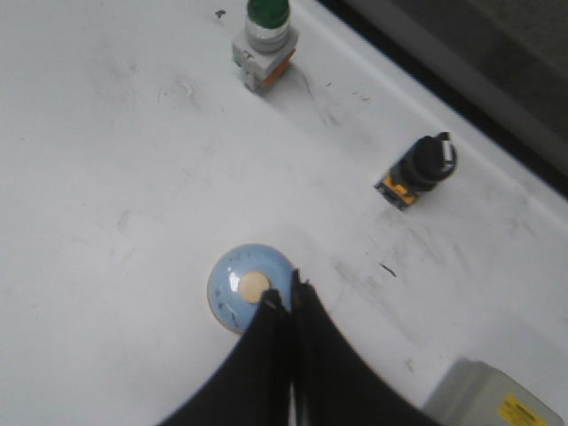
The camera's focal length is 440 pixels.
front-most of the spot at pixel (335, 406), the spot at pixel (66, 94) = spot at pixel (335, 406)
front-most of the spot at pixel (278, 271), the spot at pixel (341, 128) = spot at pixel (278, 271)
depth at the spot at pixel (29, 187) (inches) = 11.9
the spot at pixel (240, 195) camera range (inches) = 12.5
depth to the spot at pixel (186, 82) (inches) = 13.0
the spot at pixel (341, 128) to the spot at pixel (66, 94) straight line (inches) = 8.0
